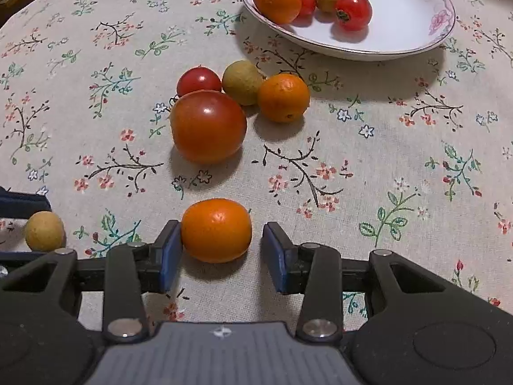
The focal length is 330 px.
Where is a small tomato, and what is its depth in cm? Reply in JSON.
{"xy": [199, 80], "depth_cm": 20.0}
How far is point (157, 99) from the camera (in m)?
0.226
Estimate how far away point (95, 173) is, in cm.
19.8
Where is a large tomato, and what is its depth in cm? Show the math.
Position in the image: (208, 126)
Edge pixels: (171, 127), (246, 127)
Size in pixels = 246 - 171 = 75 px
Physical size: about 4.0 cm
Depth = focal length * physical size / size in pixels = 330 * 4.0 / 75 = 17.6 cm
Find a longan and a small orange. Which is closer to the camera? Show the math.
Longan: pixel (243, 82), depth: about 19.5 cm
Small orange: pixel (216, 230), depth: about 13.4 cm
Depths: 13.4 < 19.5
Closer to the camera: small orange
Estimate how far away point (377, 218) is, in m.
0.159
